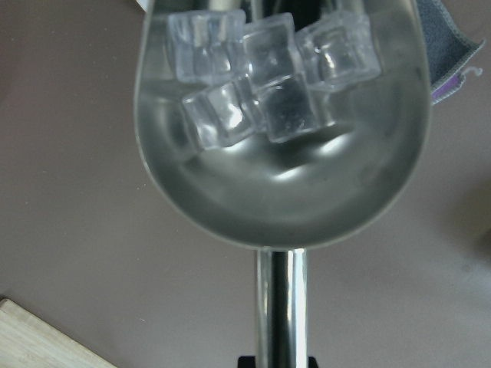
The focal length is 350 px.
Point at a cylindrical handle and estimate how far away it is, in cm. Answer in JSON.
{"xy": [281, 270], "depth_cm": 14.4}
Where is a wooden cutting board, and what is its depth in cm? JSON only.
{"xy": [31, 344], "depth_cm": 42.4}
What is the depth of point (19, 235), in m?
0.372
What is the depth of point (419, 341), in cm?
45.3
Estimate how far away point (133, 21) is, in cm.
28.1
